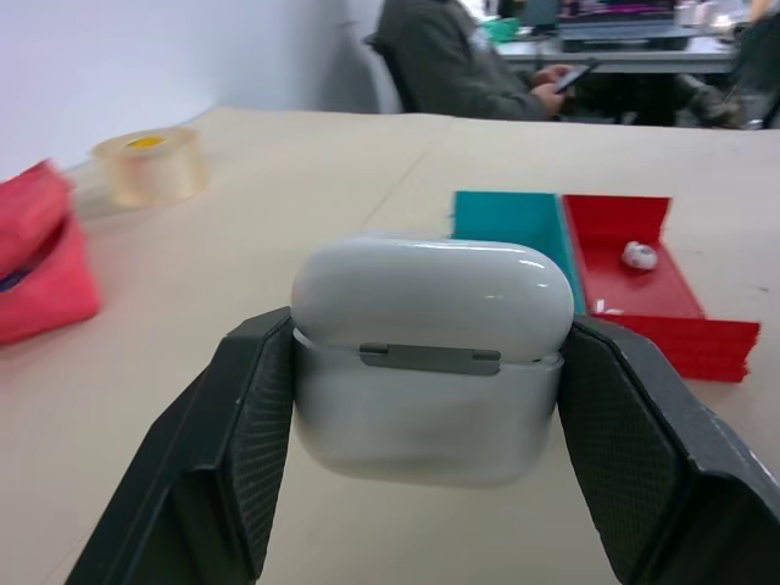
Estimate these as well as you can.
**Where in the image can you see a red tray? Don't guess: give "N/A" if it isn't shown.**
(634,273)

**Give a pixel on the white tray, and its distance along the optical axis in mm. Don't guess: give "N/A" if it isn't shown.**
N/A

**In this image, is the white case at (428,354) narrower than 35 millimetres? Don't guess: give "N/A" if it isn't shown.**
No.

